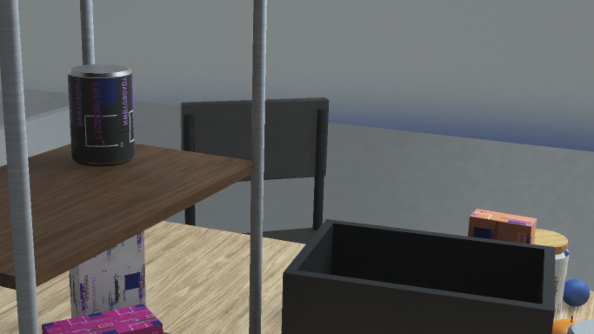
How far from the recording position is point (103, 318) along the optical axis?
3.362 feet

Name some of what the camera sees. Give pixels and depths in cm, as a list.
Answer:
- ball [576, 292]: 129.4 cm
- can [101, 115]: 98.1 cm

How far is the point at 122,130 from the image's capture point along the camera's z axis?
998 millimetres

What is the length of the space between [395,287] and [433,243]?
0.186 meters

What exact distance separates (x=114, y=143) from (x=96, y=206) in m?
0.152

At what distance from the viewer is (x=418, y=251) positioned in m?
1.122

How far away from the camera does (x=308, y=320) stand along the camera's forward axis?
0.982m

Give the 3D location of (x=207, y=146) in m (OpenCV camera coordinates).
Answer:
(-0.246, -0.056, 2.346)

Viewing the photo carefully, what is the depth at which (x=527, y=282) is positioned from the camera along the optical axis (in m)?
1.090

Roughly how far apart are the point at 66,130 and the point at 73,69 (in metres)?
0.594

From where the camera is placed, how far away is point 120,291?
3.555 feet

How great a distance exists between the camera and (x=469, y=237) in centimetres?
110.5

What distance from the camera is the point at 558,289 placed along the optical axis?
4.126 ft

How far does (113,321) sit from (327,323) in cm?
25.8

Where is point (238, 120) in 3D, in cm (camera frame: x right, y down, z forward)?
(-16.1, -12.8, 235.4)
